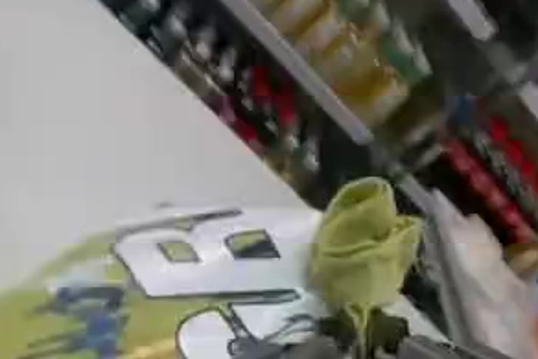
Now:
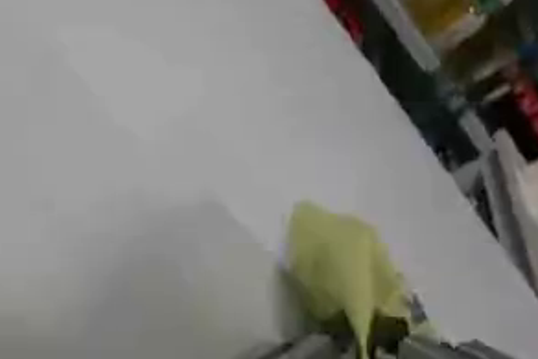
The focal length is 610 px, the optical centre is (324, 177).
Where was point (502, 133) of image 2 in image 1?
[436, 193]
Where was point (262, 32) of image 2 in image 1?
[144, 161]
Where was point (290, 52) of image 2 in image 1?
[174, 173]
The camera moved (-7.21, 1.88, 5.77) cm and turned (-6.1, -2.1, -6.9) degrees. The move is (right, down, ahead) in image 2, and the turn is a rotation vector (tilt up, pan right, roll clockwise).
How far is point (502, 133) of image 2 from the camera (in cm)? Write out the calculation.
Same point in image 1: (436, 193)
Lens distortion: small
Without the rotation = (436, 193) rotated by (6.1, 2.1, 6.9) degrees = (461, 143)
Shift in x = 461 − 502 = -41 px
Pixels from centre = 461 − 324 = 137 px
Depth = (focal length × move right − pixels from centre × move ahead) / shift = (610 × (-7.21) − 137 × 5.77) / (-41) = (-4398.1 − 790.49) / (-41) = -5188.59 / (-41) = 126.6 cm
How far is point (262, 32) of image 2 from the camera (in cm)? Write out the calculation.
Same point in image 1: (144, 161)
Lens distortion: small
Without the rotation = (144, 161) rotated by (6.1, 2.1, 6.9) degrees = (173, 76)
Shift in x = 173 − 262 = -89 px
Pixels from centre = 173 − 324 = -151 px
Depth = (focal length × move right − pixels from centre × move ahead) / shift = (610 × (-7.21) − (-151) × 5.77) / (-89) = (-4398.1 − (-871.27)) / (-89) = -3526.83 / (-89) = 39.6 cm
